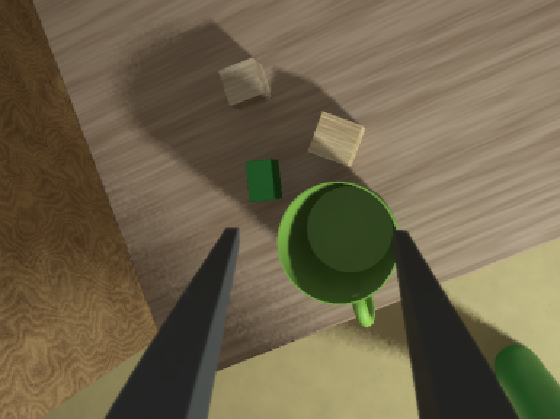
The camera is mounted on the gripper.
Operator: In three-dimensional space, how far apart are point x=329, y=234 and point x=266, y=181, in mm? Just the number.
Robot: 74
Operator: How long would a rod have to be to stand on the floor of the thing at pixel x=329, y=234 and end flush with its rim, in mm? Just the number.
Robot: 99
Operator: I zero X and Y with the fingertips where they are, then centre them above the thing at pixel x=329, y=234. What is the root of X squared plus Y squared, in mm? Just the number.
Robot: 39
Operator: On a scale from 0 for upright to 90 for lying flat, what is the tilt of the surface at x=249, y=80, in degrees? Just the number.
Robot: 90
